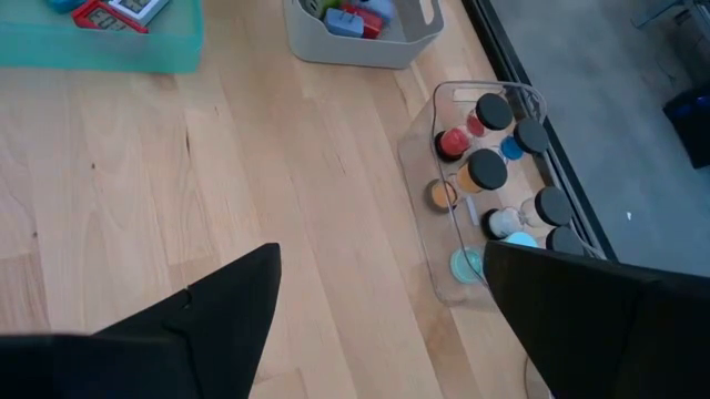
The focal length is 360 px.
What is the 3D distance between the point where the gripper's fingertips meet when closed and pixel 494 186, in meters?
0.301

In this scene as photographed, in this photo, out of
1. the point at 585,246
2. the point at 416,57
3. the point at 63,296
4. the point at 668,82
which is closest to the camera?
the point at 63,296

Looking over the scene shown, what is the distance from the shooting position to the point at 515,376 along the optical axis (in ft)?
1.416

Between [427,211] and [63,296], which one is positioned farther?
[427,211]

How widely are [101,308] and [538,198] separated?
17.57 inches

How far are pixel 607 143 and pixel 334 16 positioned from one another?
84.00 inches

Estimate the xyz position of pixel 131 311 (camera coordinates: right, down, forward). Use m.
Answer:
(-0.200, 0.103, 0.321)

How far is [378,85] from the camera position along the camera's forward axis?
49.9 centimetres

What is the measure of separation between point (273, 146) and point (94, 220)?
0.618 feet

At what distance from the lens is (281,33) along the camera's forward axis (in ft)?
1.543

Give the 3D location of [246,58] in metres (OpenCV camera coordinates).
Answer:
(-0.132, -0.172, 0.441)

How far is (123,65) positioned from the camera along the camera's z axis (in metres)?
0.375

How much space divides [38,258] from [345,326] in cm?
28.7

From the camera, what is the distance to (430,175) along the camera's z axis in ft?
1.580

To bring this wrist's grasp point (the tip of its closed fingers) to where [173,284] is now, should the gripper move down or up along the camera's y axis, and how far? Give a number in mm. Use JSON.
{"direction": "down", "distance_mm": 63}

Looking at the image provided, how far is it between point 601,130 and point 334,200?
2.182 meters

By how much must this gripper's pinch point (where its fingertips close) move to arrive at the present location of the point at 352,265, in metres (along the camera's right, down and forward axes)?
(-0.012, 0.057, 0.296)

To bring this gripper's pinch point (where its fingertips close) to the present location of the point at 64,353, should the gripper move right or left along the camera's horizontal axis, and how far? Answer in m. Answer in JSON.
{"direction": "left", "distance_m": 0.040}

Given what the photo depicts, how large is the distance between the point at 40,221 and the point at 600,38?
2.952m

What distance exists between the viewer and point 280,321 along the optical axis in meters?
0.361

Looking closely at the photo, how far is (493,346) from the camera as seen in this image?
1.425 ft

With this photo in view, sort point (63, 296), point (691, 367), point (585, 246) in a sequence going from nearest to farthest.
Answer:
point (691, 367) < point (63, 296) < point (585, 246)

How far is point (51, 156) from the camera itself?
1.106 ft

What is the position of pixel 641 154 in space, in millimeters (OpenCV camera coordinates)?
(1677, -253, 2078)

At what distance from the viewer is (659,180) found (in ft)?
6.757

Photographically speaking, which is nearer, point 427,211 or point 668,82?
point 427,211
